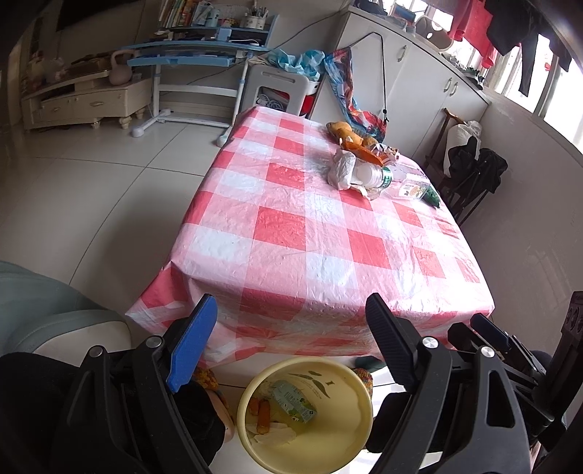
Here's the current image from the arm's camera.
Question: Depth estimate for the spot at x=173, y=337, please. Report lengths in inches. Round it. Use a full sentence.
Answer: From the lens, the spot at x=173, y=337 is about 3 in away.

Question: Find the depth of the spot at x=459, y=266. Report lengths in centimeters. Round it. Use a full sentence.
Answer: The spot at x=459, y=266 lies at roughly 31 cm from the camera.

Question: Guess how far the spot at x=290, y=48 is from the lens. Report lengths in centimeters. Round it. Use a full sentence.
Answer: The spot at x=290, y=48 sits 107 cm from the camera.

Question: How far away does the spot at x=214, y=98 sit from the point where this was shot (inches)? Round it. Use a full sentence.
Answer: The spot at x=214, y=98 sits 51 in from the camera.

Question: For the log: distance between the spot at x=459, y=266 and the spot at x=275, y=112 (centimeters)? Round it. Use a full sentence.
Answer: The distance of the spot at x=459, y=266 from the spot at x=275, y=112 is about 53 cm.

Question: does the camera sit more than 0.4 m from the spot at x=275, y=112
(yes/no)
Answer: Yes

